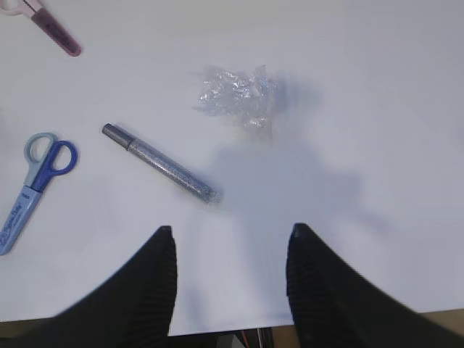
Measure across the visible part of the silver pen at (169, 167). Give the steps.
Real size: about 13.2 cm
Endpoints: (105, 125), (218, 200)
Size in the image = sqrt((218 - 105)^2 + (200 - 125)^2) = 136 px
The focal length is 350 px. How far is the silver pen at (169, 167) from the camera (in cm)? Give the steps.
Depth = focal length * real size / size in the image = 350 * 13.2 / 136 = 34.0 cm
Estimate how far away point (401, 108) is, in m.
0.333
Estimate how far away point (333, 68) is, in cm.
34.7
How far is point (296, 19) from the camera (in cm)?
36.0
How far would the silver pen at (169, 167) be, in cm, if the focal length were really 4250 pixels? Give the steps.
Depth = focal length * real size / size in the image = 4250 * 13.2 / 136 = 412.5 cm
